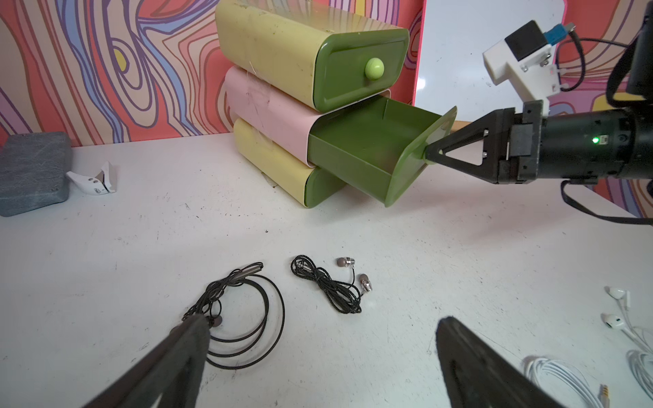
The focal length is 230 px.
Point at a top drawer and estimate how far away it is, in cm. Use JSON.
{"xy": [325, 53], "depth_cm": 22.9}
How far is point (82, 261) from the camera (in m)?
0.274
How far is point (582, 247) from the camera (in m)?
0.377
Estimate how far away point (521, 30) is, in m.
0.229
